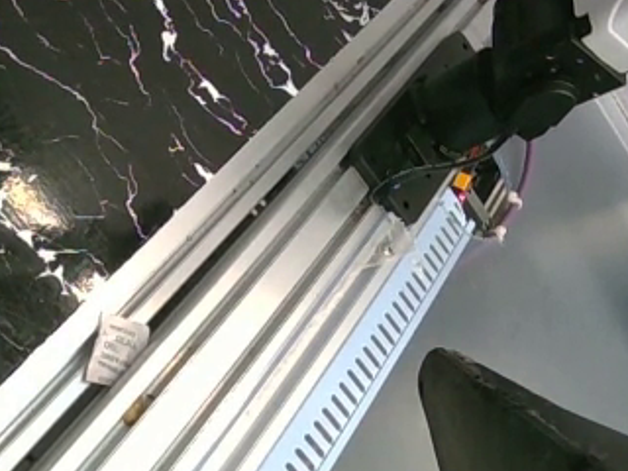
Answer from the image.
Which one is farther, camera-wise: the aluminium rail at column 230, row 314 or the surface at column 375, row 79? Comparing the aluminium rail at column 230, row 314 with the surface at column 375, row 79, the object at greater depth is the surface at column 375, row 79.
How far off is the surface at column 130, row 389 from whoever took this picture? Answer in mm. The range from the camera to the surface at column 130, row 389 is 377 mm.
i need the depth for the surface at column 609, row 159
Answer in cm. The camera sees the surface at column 609, row 159 at a depth of 80.2 cm.
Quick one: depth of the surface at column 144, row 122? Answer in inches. From where the picture was taken, the surface at column 144, row 122 is about 16.9 in away.
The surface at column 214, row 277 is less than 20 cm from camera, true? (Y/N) N.
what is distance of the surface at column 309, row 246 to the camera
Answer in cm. The depth of the surface at column 309, row 246 is 49.2 cm.
